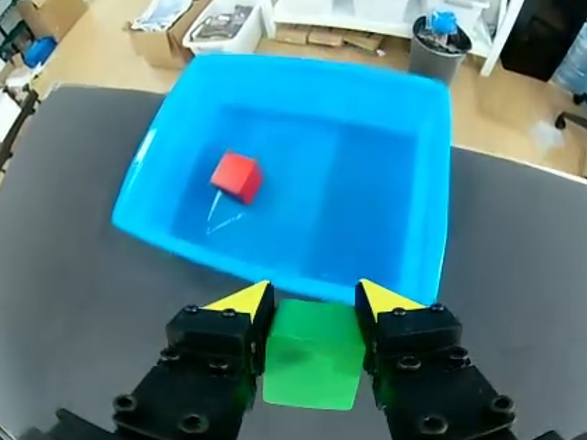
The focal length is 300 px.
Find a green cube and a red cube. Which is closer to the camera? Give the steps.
Green cube: at (313, 373), depth: about 8.4 cm
Red cube: at (235, 178), depth: about 22.5 cm
Comparison: 8.4 < 22.5
Closer: green cube
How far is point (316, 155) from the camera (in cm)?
26.3
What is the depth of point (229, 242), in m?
0.234
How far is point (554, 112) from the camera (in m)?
1.145
